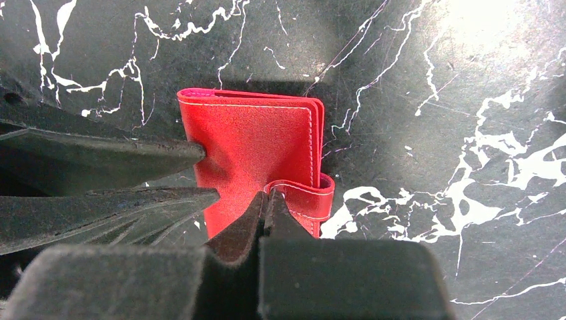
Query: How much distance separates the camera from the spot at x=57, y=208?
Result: 0.10m, roughly.
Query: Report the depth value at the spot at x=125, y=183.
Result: The camera is 0.15m from the spot at x=125, y=183.
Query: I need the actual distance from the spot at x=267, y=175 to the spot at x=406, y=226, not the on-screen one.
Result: ~0.08m
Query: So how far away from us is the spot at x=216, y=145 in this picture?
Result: It's about 0.16m away.
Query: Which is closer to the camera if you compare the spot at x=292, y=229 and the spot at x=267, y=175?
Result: The spot at x=292, y=229, I think.
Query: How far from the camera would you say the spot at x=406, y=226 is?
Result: Approximately 0.16m.
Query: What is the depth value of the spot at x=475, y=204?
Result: About 0.14m from the camera.
